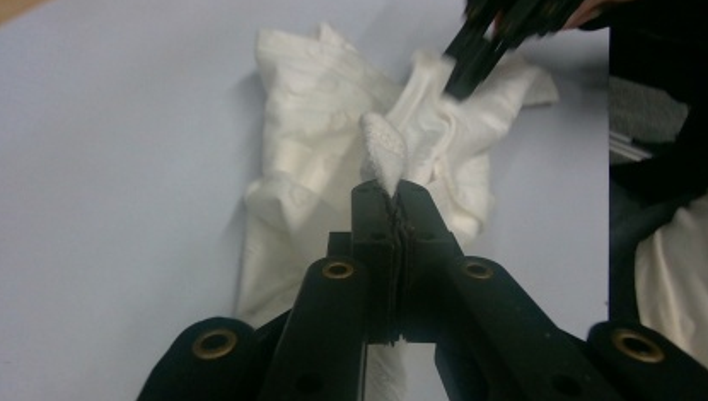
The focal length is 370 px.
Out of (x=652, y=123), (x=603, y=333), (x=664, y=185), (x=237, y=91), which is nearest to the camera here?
(x=603, y=333)

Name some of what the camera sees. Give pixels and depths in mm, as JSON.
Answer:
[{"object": "white fabric", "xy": [316, 139], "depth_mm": 230}]

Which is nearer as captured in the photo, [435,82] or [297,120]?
[435,82]

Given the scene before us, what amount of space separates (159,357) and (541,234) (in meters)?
0.24

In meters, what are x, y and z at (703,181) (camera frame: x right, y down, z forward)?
(0.310, -0.017, 0.329)

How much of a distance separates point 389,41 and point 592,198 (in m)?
0.22

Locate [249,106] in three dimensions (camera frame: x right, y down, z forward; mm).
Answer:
(-80, -72, 282)

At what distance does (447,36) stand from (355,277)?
0.36m

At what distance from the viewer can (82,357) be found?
7.01 inches

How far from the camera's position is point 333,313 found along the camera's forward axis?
2.46 inches

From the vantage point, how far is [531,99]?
327 millimetres

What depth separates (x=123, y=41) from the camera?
0.31 meters

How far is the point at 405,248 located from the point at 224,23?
1.101 feet

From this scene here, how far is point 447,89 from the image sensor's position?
21.4cm

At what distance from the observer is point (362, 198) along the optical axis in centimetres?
10.5

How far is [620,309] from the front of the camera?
252 millimetres

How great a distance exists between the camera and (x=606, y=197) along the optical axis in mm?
281

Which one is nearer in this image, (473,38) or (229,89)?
(473,38)
